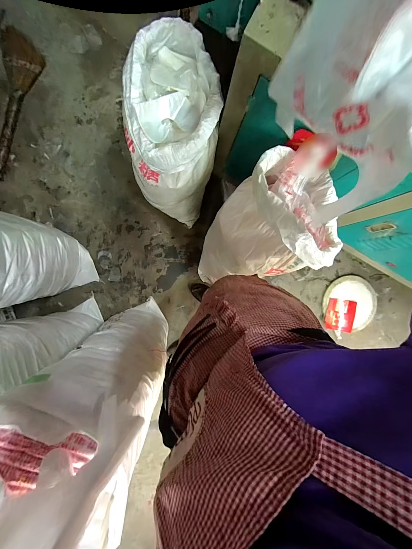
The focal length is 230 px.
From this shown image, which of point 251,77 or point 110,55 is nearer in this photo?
point 251,77

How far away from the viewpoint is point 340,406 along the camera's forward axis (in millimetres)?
170

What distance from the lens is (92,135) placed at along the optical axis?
111.3 centimetres

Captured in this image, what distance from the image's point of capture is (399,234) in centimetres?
78.0

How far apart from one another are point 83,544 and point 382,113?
0.909 metres

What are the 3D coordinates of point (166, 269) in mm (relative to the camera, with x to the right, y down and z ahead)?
(-200, -28, 1170)

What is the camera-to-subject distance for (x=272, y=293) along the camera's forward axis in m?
0.460

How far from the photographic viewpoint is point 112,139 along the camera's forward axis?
1120 millimetres

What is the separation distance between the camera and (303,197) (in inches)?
25.50

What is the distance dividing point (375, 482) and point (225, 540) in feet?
0.355

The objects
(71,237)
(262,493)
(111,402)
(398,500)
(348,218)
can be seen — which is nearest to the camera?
(398,500)

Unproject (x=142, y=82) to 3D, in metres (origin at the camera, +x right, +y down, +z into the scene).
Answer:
(-0.170, -0.516, 0.619)

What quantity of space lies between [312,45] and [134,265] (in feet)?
3.304

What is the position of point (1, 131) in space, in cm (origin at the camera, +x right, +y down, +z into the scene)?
(-92.6, -64.8, 104.6)

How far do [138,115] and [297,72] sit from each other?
1.414ft

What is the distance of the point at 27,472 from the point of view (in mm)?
451

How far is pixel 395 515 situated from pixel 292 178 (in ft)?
2.086

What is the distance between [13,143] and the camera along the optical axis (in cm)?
106.0

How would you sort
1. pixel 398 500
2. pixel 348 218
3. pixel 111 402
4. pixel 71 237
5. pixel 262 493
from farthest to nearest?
pixel 71 237, pixel 348 218, pixel 111 402, pixel 262 493, pixel 398 500

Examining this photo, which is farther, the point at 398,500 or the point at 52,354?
the point at 52,354

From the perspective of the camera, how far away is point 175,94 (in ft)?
2.185

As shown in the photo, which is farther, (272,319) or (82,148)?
(82,148)

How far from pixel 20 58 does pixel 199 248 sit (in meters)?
1.158
